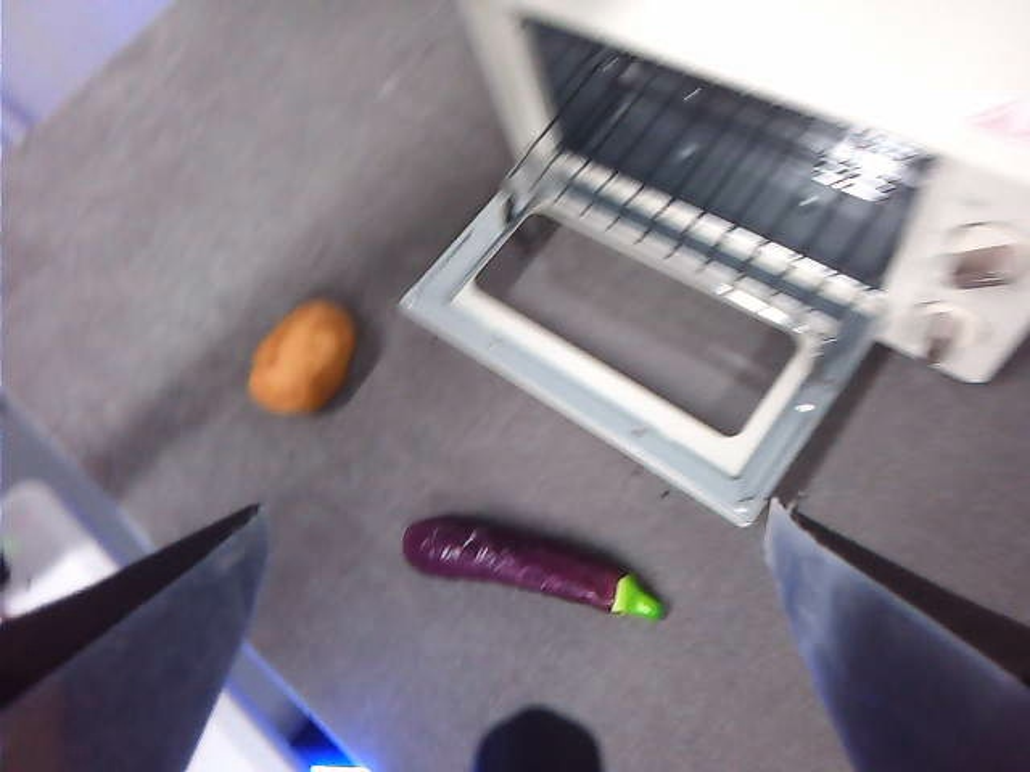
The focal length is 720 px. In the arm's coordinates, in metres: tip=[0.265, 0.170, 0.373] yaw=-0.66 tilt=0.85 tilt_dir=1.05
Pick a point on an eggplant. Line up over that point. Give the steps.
Eggplant: pixel (523, 563)
Where the gripper would land: (613, 696)
Error right in the picture: about -0.051 m
Error up in the picture: about 0.072 m
Picture right, in the arm's axes = (cos(yaw), sin(yaw)) = (cos(-0.66), sin(-0.66)) = (0.790, -0.613)
Picture up, in the arm's axes = (-sin(yaw), cos(yaw)) = (0.613, 0.790)
Move = error right * picture right + error up * picture up = -0.051 * (0.790, -0.613) + 0.072 * (0.613, 0.790) = (0.004, 0.088) m
Target = tip + move = (0.265, 0.170) + (0.004, 0.088) = (0.269, 0.258) m
Length of the move = sqrt(0.004^2 + 0.088^2) = 0.088 m
Lined up before moving (within 0.02 m)? 0.088 >= 0.02, so no
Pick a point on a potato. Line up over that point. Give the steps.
Potato: pixel (303, 356)
Where the gripper would land: (613, 696)
Error right in the picture: about -0.217 m
Error up in the picture: about 0.228 m
Picture right, in the arm's axes = (cos(yaw), sin(yaw)) = (cos(-0.66), sin(-0.66)) = (0.790, -0.613)
Picture up, in the arm's axes = (-sin(yaw), cos(yaw)) = (0.613, 0.790)
Move = error right * picture right + error up * picture up = -0.217 * (0.790, -0.613) + 0.228 * (0.613, 0.790) = (-0.032, 0.313) m
Target = tip + move = (0.265, 0.170) + (-0.032, 0.313) = (0.233, 0.483) m
Length of the move = sqrt((-0.032)^2 + 0.313^2) = 0.315 m
Lined up before moving (within 0.02 m)? 0.315 >= 0.02, so no
